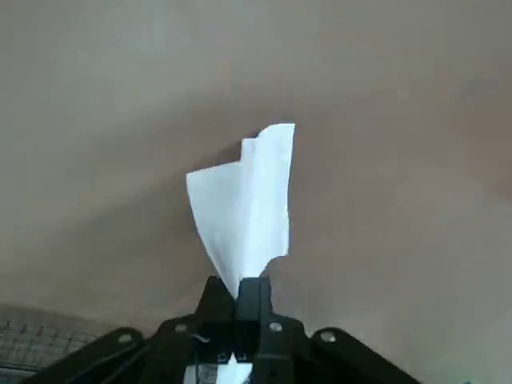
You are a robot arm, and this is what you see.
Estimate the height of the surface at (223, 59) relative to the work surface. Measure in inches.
Its height is 0.0 inches.
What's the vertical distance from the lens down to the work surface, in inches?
It's 10.2 inches up.
